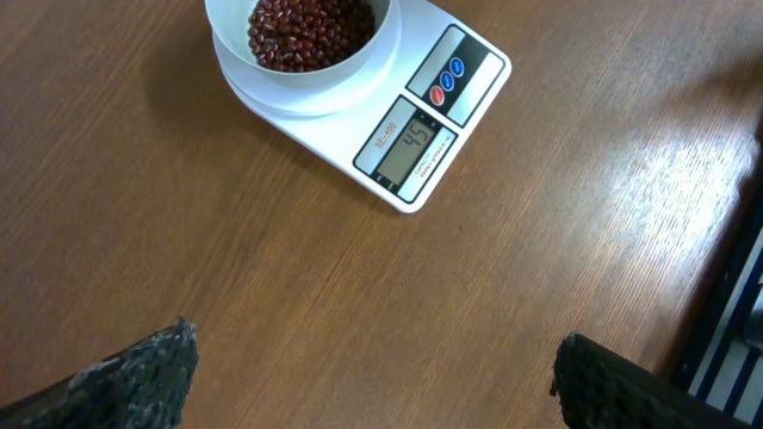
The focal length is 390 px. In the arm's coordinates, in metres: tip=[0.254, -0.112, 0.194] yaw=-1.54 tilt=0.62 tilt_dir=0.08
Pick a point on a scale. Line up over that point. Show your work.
Scale: at (388, 123)
Going straight down, the gripper lands at: (389, 302)
Error right in the picture ≈ -0.001 m
Error up in the picture ≈ 0.135 m
Picture right, in the arm's axes = (cos(yaw), sin(yaw)) = (cos(-1.54), sin(-1.54)) = (0.031, -1.000)
Picture up, in the arm's axes = (-sin(yaw), cos(yaw)) = (1.000, 0.031)
Move = error right * picture right + error up * picture up = -0.001 * (0.031, -1.000) + 0.135 * (1.000, 0.031) = (0.135, 0.005) m
Goal = tip + move = (0.254, -0.112) + (0.135, 0.005) = (0.389, -0.107) m
Length of the move = sqrt(0.135^2 + 0.005^2) = 0.135 m
Lined up before moving (within 0.02 m)? 0.135 >= 0.02, so no
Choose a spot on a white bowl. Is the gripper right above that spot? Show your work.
White bowl: at (227, 19)
Going straight down, the gripper lands at: (389, 302)
Error right in the picture ≈ -0.108 m
Error up in the picture ≈ 0.187 m
Picture right, in the arm's axes = (cos(yaw), sin(yaw)) = (cos(-1.54), sin(-1.54)) = (0.031, -1.000)
Picture up, in the arm's axes = (-sin(yaw), cos(yaw)) = (1.000, 0.031)
Move = error right * picture right + error up * picture up = -0.108 * (0.031, -1.000) + 0.187 * (1.000, 0.031) = (0.184, 0.114) m
Goal = tip + move = (0.254, -0.112) + (0.184, 0.114) = (0.438, 0.002) m
Length of the move = sqrt(0.184^2 + 0.114^2) = 0.216 m
Lined up (within 0.02 m)? 0.216 >= 0.02, so no
